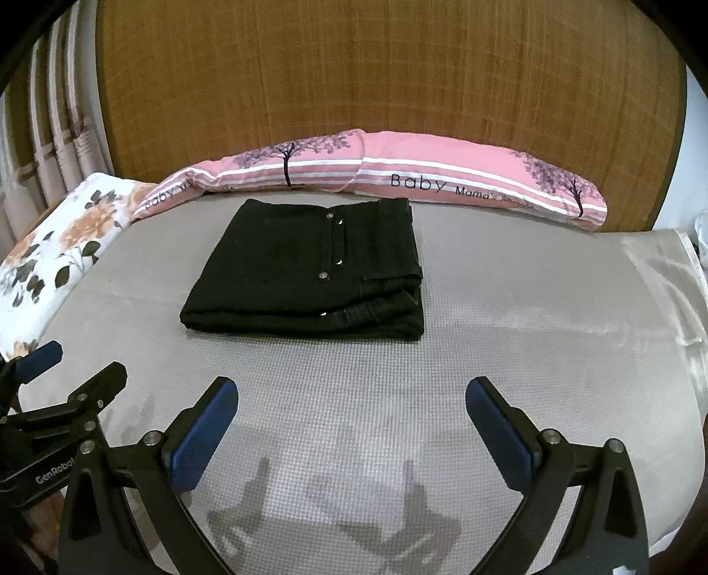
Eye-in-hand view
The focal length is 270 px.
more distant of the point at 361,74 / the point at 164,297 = point at 361,74
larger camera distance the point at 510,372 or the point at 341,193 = point at 341,193
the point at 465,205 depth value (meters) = 0.46
